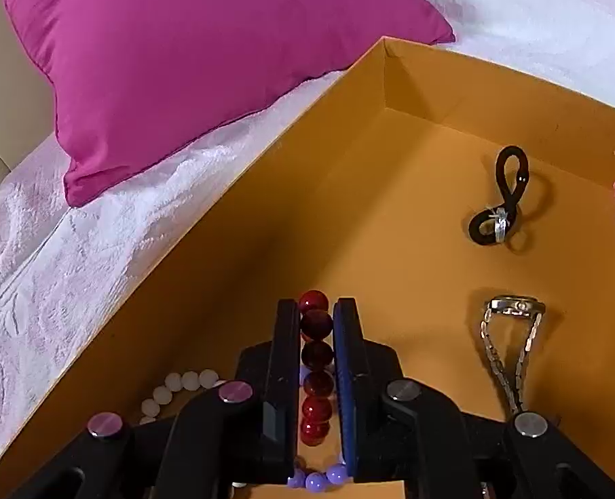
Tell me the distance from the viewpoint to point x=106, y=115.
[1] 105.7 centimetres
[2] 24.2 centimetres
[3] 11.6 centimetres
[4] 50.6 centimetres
[2] 24.2 centimetres
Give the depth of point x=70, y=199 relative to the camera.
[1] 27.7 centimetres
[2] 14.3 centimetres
[1] 27.7 centimetres
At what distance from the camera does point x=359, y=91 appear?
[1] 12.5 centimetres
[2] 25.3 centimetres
[2] 25.3 centimetres
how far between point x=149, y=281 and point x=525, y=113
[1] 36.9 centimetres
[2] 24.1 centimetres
[2] 24.1 centimetres
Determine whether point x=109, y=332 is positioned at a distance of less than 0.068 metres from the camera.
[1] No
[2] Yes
[1] No
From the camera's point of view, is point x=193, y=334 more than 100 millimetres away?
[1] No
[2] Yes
[2] Yes
